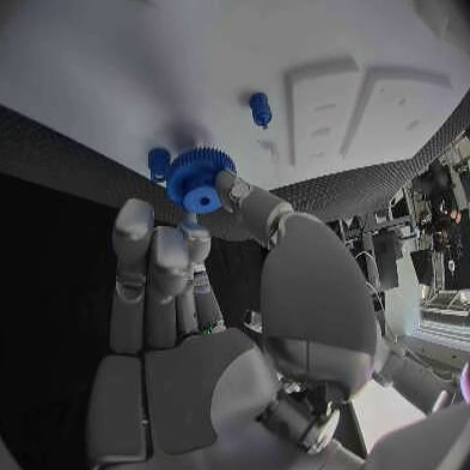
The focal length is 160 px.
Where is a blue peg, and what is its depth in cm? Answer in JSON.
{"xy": [260, 108], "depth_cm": 9.5}
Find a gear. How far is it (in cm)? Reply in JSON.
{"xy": [201, 179], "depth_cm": 11.9}
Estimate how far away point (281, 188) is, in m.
0.26
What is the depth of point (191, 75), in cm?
7.9
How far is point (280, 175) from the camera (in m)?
0.21
